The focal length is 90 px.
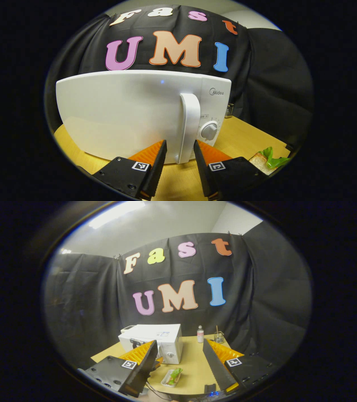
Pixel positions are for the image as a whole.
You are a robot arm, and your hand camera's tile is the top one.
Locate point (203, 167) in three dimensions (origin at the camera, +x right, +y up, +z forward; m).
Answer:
(0.025, -0.078, 0.065)

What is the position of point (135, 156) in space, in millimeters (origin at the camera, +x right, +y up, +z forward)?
(-49, -72, 76)

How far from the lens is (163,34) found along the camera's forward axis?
0.449 m

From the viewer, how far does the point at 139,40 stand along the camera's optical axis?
0.439m

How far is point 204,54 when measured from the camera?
554 millimetres

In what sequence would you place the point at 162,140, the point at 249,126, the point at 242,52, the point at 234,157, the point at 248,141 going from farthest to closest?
the point at 242,52 → the point at 249,126 → the point at 248,141 → the point at 234,157 → the point at 162,140

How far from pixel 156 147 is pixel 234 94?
0.863 m

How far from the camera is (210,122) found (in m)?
0.152

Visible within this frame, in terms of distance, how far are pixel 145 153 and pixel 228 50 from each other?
0.891m

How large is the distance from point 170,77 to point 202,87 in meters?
0.050

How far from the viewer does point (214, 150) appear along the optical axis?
0.098m

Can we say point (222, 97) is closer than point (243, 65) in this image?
Yes

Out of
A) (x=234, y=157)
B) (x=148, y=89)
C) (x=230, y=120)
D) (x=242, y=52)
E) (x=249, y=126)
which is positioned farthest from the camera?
(x=242, y=52)

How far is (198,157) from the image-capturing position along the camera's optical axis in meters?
0.090

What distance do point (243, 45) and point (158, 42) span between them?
2.736ft

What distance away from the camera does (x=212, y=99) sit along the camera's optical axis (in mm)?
143

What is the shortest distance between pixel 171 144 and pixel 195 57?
1.949 feet

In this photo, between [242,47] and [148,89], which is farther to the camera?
[242,47]

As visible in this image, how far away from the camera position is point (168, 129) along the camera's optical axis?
13.3cm

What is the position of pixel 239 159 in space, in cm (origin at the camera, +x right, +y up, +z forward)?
(6.2, -6.8, 5.7)

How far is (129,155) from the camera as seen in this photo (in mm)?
128

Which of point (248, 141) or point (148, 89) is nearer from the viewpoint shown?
point (148, 89)

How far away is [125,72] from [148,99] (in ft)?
0.168
